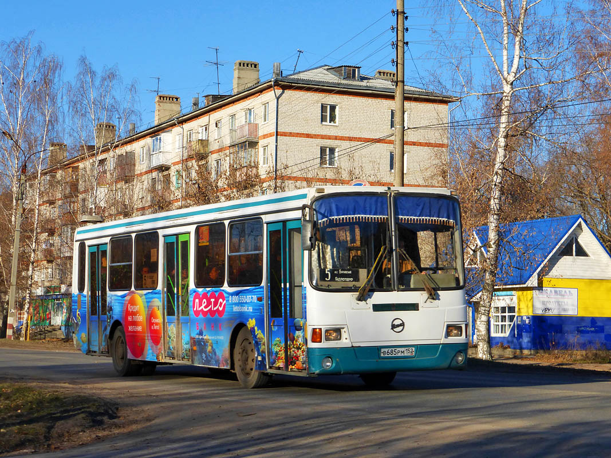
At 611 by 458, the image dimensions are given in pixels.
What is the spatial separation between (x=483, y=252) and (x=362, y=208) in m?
15.5

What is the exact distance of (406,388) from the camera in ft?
49.4

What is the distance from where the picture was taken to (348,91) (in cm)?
6002

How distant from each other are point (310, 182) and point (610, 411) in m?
33.4

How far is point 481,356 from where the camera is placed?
27.9 meters

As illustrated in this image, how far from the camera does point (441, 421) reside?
34.0ft

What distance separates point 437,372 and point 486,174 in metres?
10.5

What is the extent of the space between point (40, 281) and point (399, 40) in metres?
52.2

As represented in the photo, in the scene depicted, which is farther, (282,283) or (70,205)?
(70,205)

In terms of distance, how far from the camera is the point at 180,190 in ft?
153

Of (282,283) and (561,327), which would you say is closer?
(282,283)

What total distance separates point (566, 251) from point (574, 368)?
19.6 metres

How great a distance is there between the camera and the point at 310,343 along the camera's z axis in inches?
512

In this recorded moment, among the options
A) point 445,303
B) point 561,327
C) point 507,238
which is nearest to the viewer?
point 445,303

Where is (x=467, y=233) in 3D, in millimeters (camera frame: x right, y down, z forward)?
(5131, 136, 28992)

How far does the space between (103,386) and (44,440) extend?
6469 mm

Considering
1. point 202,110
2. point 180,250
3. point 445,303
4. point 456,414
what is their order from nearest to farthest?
1. point 456,414
2. point 445,303
3. point 180,250
4. point 202,110

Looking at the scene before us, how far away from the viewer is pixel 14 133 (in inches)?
1909

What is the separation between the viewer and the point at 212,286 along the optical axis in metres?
15.8

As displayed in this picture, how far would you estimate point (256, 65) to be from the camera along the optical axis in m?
65.0

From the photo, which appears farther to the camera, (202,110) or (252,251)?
(202,110)

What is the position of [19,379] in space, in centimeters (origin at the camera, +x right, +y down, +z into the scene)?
(-532, 280, 1710)

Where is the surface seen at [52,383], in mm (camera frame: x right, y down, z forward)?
(-4585, 2802, 16662)
